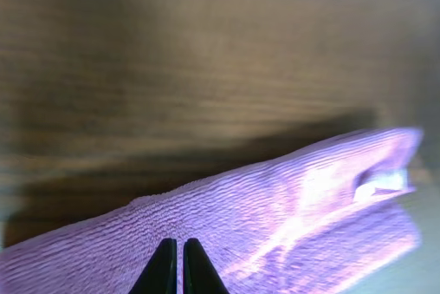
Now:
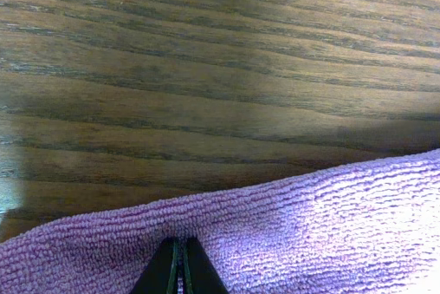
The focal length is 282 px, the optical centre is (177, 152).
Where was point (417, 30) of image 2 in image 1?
[256, 86]
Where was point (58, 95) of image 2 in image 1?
[29, 139]
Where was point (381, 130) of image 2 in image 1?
[242, 148]
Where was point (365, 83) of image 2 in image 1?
[228, 119]
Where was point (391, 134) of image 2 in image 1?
[249, 150]
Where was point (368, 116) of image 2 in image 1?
[232, 139]
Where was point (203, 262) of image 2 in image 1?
on the gripper
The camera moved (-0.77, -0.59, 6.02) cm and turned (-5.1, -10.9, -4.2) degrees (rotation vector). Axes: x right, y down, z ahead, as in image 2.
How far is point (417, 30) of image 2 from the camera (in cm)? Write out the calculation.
Match in image 1: (256, 86)
Lens distortion: small
With the camera's turn undone = (256, 86) rotated by (5.1, 10.9, 4.2) degrees = (327, 61)
Shift in x = 327 - 417 = -90 px
Pixels from centre = 327 - 177 = 150 px
Depth = (focal length * move right - pixels from centre * move ahead) / shift = (282 * (-0.77) - 150 * 6.02) / (-90) = (-217.14 - 903) / (-90) = -1120.14 / (-90) = 12.4 cm
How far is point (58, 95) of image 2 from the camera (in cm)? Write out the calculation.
Match in image 1: (29, 139)
Lens distortion: small
With the camera's turn undone = (29, 139) rotated by (5.1, 10.9, 4.2) degrees = (93, 107)
Shift in x = 93 - 58 = 35 px
Pixels from centre = 93 - 177 = -84 px
Depth = (focal length * move right - pixels from centre * move ahead) / shift = (282 * (-0.77) - (-84) * 6.02) / 35 = (-217.14 - (-505.68)) / 35 = 288.54 / 35 = 8.2 cm
